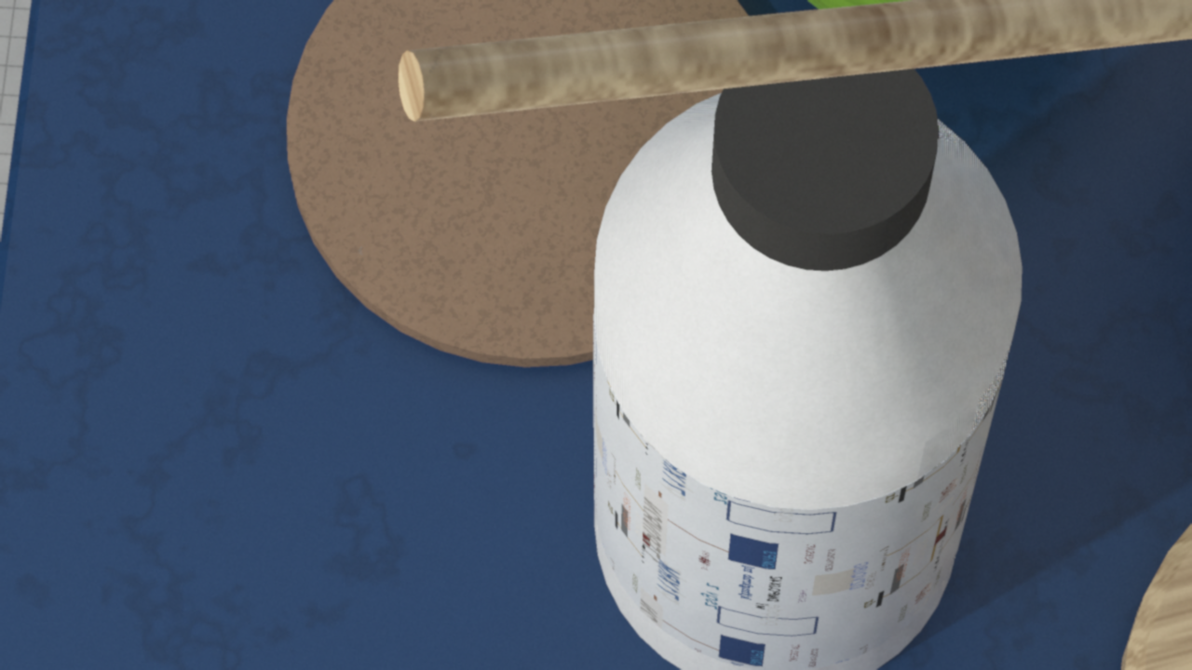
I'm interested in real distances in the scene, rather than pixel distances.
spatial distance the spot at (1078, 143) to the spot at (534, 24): 9.9 cm
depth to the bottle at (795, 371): 56.6 cm
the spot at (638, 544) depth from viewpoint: 64.4 cm
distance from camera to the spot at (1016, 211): 71.5 cm
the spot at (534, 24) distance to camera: 72.4 cm
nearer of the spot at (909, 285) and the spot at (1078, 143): the spot at (909, 285)
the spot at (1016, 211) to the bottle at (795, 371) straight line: 15.8 cm
